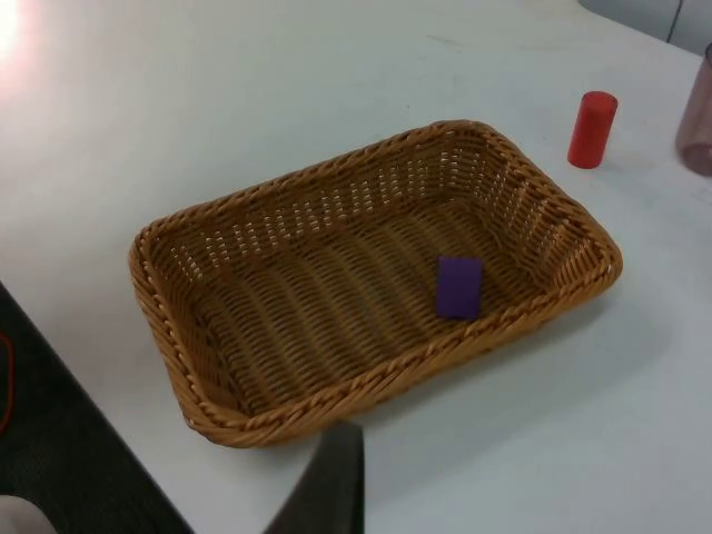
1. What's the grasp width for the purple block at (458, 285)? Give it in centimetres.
2.9 centimetres
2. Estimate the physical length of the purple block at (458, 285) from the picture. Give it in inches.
1.7 inches
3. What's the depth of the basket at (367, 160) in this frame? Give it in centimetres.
52.1 centimetres
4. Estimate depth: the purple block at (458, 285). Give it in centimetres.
46.9 centimetres
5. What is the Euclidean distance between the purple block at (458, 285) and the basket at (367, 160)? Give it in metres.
0.126 metres
